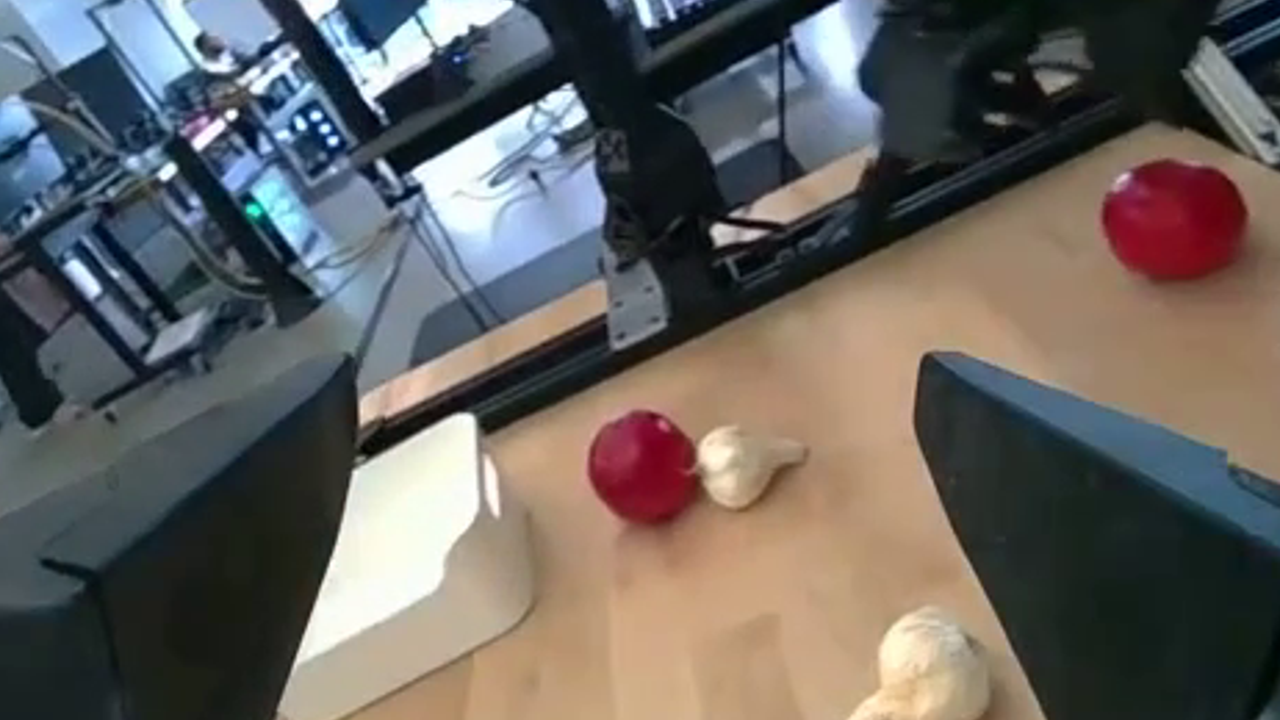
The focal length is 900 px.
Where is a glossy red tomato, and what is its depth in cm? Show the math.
Position in the image: (1176, 206)
Opposite edges: (1176, 162), (1176, 278)
Size in pixels = 278 - 162 = 116 px
True size ~ 6.5 cm
Distance from the camera = focal length * true size / size in pixels = 900 * 6.5 / 116 = 50.4 cm
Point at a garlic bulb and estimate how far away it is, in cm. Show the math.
Position in the image: (743, 458)
Opposite edges: (718, 427), (769, 486)
Size in pixels = sqrt((769 - 718)**2 + (486 - 427)**2) = 78 px
True size ~ 4.5 cm
Distance from the camera = focal length * true size / size in pixels = 900 * 4.5 / 78 = 51.9 cm
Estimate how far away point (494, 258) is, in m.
3.595
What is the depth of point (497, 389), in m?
0.811
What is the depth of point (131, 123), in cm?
460.2
